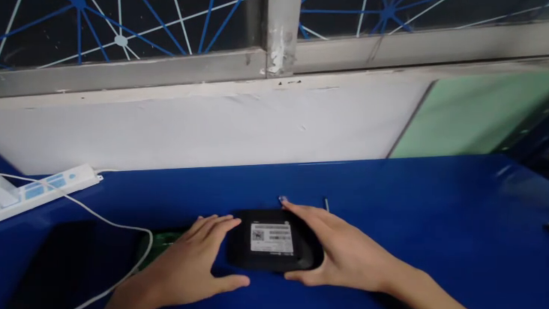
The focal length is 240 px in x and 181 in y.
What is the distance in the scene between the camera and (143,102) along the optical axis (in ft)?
1.249

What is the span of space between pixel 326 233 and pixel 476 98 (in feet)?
1.421

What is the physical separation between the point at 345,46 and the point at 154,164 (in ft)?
1.725

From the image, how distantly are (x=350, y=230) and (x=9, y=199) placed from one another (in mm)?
623

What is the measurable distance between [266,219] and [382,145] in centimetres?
35.5

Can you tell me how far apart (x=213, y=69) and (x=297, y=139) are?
259 mm

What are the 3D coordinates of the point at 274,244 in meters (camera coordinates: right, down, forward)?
(-0.004, 0.166, 0.354)

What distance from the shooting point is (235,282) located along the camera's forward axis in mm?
299

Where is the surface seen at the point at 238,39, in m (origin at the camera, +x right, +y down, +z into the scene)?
(-0.065, -0.280, 0.407)

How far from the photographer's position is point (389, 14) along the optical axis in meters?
0.462

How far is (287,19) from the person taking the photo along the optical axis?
1.250 feet

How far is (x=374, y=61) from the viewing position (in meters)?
0.521

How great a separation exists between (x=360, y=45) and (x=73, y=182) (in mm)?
711

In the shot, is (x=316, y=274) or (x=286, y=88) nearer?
(x=316, y=274)

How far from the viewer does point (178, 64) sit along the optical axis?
39.9cm

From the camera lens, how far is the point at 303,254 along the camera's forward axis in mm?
348

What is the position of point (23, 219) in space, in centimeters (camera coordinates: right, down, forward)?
(-49.8, 17.7, 38.4)

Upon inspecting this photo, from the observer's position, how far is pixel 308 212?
35.6 centimetres

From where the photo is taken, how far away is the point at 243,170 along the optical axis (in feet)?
1.932
